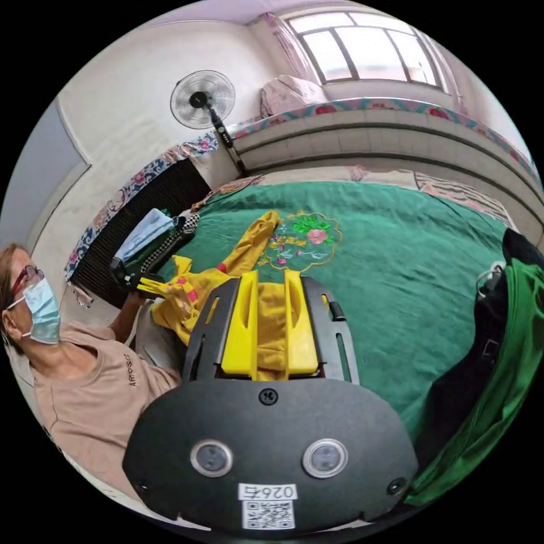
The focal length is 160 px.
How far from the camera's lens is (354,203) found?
70.3 centimetres

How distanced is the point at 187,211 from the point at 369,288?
77.04 inches

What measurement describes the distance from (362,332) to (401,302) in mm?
160

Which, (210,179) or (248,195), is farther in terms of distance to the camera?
(210,179)

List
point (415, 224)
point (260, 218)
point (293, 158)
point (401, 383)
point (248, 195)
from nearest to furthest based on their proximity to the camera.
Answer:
point (401, 383), point (415, 224), point (260, 218), point (248, 195), point (293, 158)

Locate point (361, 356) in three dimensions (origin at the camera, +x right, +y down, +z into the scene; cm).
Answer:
(23.7, 21.7, 36.7)

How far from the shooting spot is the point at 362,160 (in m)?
1.31

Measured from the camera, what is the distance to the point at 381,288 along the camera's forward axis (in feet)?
1.47

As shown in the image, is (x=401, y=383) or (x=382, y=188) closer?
(x=401, y=383)

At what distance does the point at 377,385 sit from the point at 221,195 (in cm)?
180.7

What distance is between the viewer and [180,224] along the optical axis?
1145 mm

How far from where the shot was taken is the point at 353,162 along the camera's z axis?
4.565 feet

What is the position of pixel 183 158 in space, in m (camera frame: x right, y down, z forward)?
(-1.110, -1.416, 1.436)

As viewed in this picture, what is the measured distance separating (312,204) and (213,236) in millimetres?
697

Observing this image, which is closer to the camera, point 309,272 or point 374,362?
point 374,362

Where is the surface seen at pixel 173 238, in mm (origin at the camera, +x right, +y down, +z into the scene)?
(-837, -309, 1146)

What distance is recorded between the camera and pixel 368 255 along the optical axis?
1.744ft

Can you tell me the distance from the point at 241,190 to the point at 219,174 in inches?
41.86

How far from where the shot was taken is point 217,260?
87.3 centimetres

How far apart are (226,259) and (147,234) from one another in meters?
0.79

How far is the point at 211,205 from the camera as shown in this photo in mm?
1441

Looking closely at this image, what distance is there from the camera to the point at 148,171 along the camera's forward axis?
47.31 inches

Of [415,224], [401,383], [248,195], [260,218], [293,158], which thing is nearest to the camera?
[401,383]
